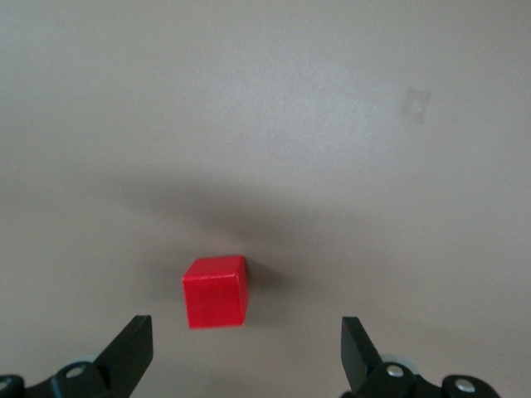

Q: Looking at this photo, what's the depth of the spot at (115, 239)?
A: Roughly 317 mm
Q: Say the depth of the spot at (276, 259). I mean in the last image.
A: Roughly 318 mm
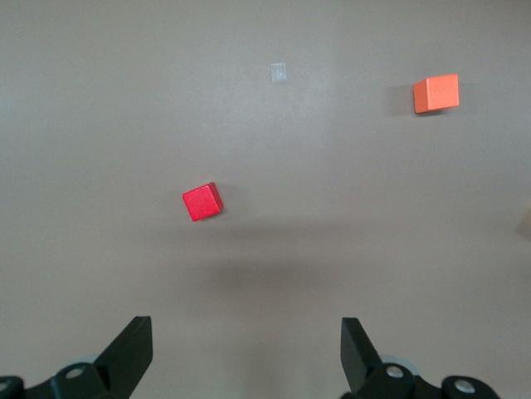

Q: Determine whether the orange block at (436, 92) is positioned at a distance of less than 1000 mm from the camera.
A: Yes
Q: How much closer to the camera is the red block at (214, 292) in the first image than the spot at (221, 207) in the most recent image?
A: 275 mm
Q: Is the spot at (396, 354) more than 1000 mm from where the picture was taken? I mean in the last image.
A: No
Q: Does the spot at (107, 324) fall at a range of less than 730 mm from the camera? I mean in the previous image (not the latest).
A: Yes
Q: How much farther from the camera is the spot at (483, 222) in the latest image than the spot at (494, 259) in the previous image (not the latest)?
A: 263 mm
